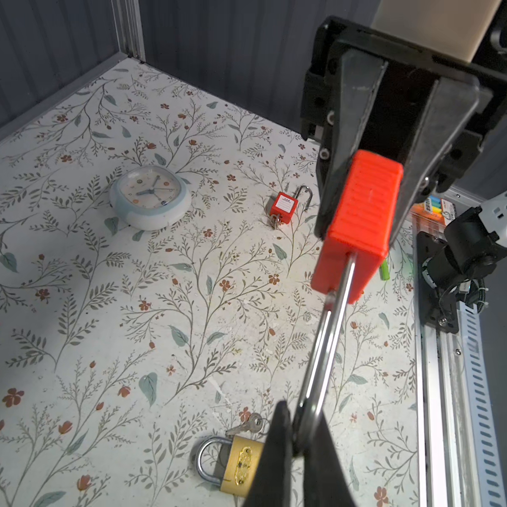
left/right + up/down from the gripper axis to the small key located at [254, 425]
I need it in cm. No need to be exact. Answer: Left by 5cm, down by 23cm.
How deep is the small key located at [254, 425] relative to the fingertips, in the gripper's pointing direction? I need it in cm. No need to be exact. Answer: Around 16cm.
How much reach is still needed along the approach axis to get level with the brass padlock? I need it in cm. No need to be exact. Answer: Around 10cm.
